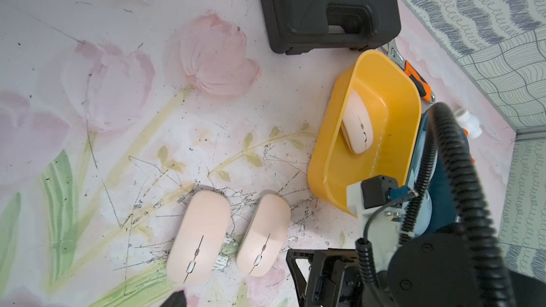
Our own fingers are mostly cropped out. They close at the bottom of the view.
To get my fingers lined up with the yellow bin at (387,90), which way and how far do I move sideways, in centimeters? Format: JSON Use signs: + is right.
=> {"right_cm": 20.4}
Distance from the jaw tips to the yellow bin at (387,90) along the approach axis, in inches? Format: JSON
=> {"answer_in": 15.0}
